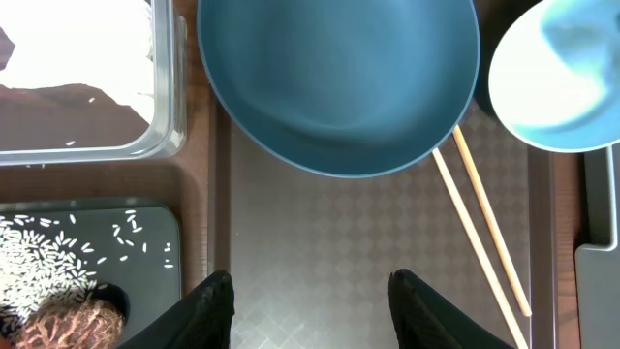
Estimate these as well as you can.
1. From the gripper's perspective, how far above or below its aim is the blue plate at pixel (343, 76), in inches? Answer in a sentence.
Seen from the wrist camera, the blue plate at pixel (343, 76) sits off the gripper axis vertically, at 1.2 in up.
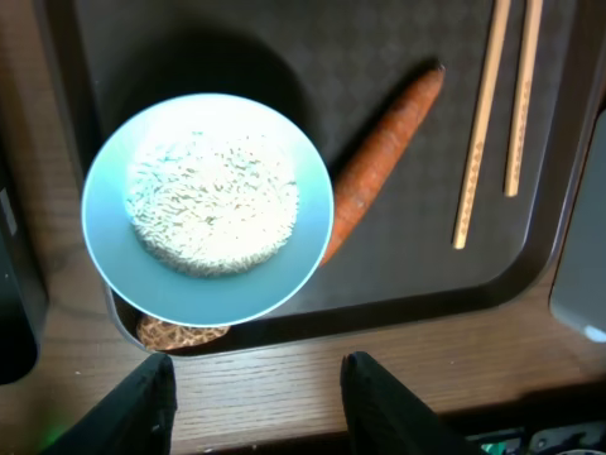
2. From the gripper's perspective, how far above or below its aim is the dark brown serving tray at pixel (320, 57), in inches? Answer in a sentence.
Seen from the wrist camera, the dark brown serving tray at pixel (320, 57) sits off the gripper axis vertically, at 2.3 in up.
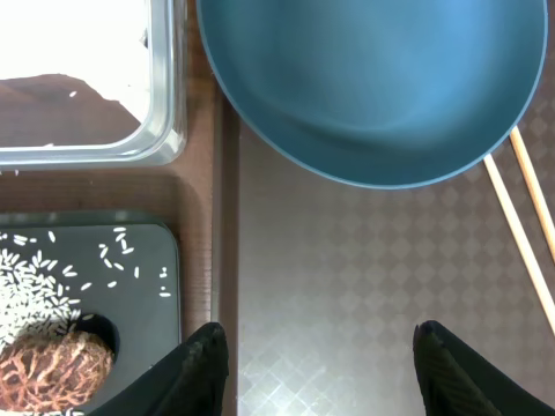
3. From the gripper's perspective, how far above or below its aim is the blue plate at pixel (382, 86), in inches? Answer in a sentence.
Seen from the wrist camera, the blue plate at pixel (382, 86) sits off the gripper axis vertically, at 1.4 in up.
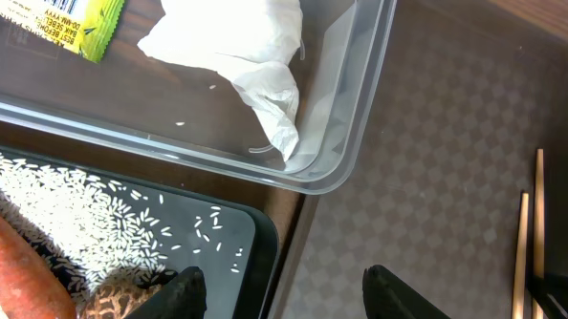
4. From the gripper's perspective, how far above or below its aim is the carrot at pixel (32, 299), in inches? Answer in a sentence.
Seen from the wrist camera, the carrot at pixel (32, 299) sits off the gripper axis vertically, at 2.8 in down.
